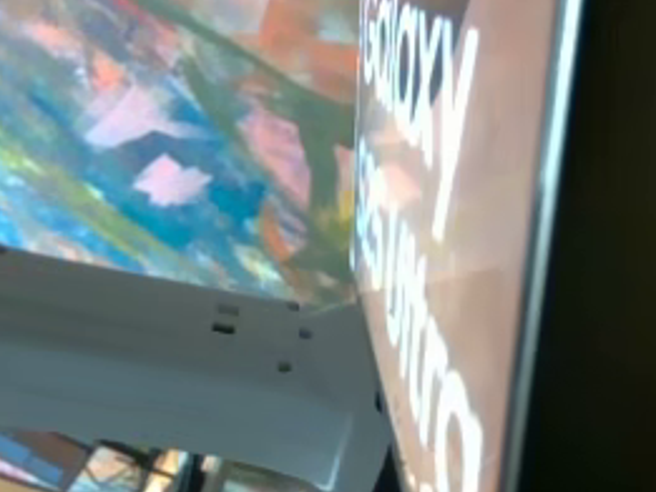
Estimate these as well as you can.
1. Of the two, the spot at pixel (599, 453) and the spot at pixel (270, 430), which one is farther back?
a: the spot at pixel (270, 430) b: the spot at pixel (599, 453)
a
2. Is the spot at pixel (121, 204) nearer than 300 centimeters to the camera or not?
a: Yes b: No
a
3. depth check: the spot at pixel (126, 197) vs the spot at pixel (199, 297), which is farther
a: the spot at pixel (199, 297) b: the spot at pixel (126, 197)
b
4. Give me the depth of the spot at pixel (38, 33).
a: 1070.1 centimeters b: 115.5 centimeters c: 509.6 centimeters d: 242.6 centimeters
b
5. Where along the depth axis is the spot at pixel (240, 204), counting from the camera?
a: 90.6 centimeters b: 133.1 centimeters c: 195.6 centimeters d: 287.4 centimeters
b
